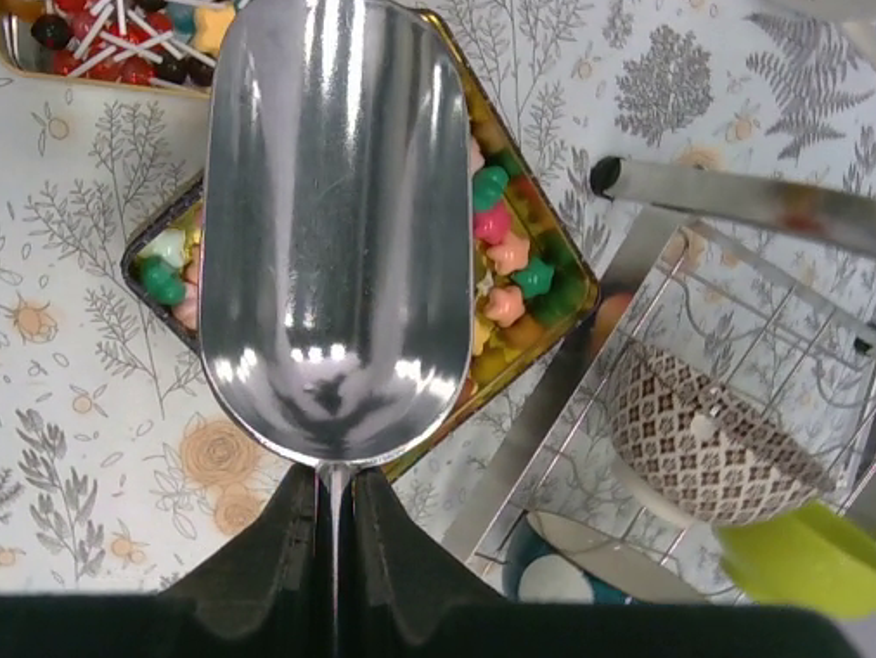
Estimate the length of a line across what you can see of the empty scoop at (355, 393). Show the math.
True span ≈ 4.8 cm
Opposite edges: (214, 388), (454, 397)
Apparent span = √((454 − 214)² + (397 − 388)²) = 240 px
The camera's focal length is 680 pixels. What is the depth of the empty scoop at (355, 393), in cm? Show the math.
Depth = focal length × true span ÷ apparent span = 680 × 4.8 ÷ 240 = 13.6 cm
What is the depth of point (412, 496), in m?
0.423
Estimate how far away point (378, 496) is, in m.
0.118
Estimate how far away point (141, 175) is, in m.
0.315
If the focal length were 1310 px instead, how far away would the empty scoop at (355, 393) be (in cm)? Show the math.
Depth = focal length × true span ÷ apparent span = 1310 × 4.8 ÷ 240 = 26.2 cm
